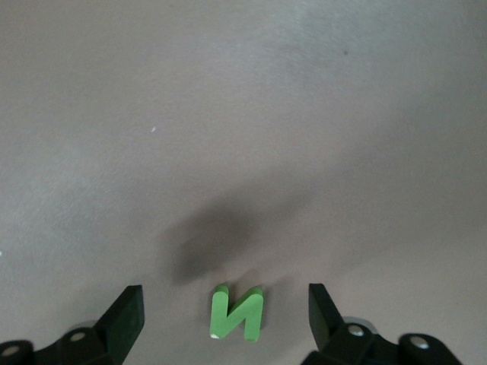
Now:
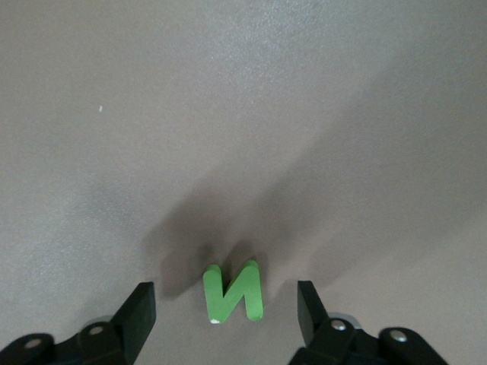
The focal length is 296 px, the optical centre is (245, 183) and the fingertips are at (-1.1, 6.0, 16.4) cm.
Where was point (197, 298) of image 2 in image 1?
[202, 311]
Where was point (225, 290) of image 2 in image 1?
[229, 310]
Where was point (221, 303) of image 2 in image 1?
[224, 321]
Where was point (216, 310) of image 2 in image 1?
[218, 327]
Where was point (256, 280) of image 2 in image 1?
[259, 307]
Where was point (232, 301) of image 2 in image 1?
[234, 321]
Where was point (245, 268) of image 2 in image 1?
[251, 295]
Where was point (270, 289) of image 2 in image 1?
[269, 315]
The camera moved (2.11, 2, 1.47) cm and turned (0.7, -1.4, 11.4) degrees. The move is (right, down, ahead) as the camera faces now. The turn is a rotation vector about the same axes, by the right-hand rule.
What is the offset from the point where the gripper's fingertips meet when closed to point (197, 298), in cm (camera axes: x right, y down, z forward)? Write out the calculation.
In image 1: (202, 311)
Lens distortion: small
Corrected for the turn = (202, 311) rotated by (-0.7, 1.4, -11.4) degrees = (236, 320)
Disparity in x = 236 − 197 = 39 px
Pixels from centre = 236 − 245 = -9 px
Depth = (focal length × move right − pixels from centre × move ahead) / disparity = (296 × 2.11 − (-9) × 1.47) / 39 = (624.56 − (-13.23)) / 39 = 637.79 / 39 = 16.4 cm
Right of the camera = (x − centre x) × depth / focal length = (197 − 245) × 16.4 / 296 = -2.7 cm
Down from the camera = (y − centre y) × depth / focal length = (298 − 183) × 16.4 / 296 = 6.4 cm
From the fingertips = (right, down, depth) − fingertips = (-2.7, 6.4, 16.4) − (-1.1, 6.0, 16.4) = (-1.6, 0.4, 0.0) cm
Between the fingers? yes
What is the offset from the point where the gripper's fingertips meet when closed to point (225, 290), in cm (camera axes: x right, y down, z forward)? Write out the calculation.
In image 1: (229, 310)
Lens distortion: small
Corrected for the turn = (229, 310) rotated by (-0.7, 1.4, -11.4) degrees = (262, 314)
Disparity in x = 262 − 225 = 37 px
Pixels from centre = 262 − 245 = 17 px
Depth = (focal length × move right − pixels from centre × move ahead) / disparity = (296 × 2.11 − 17 × 1.47) / 37 = (624.56 − 24.99) / 37 = 599.57 / 37 = 16.2 cm
Right of the camera = (x − centre x) × depth / focal length = (225 − 245) × 16.2 / 296 = -1.1 cm
Down from the camera = (y − centre y) × depth / focal length = (290 − 183) × 16.2 / 296 = 5.9 cm
From the fingertips = (right, down, depth) − fingertips = (-1.1, 5.9, 16.2) − (-1.1, 6.0, 16.4) = (0.0, -0.1, -0.2) cm
Between the fingers? yes
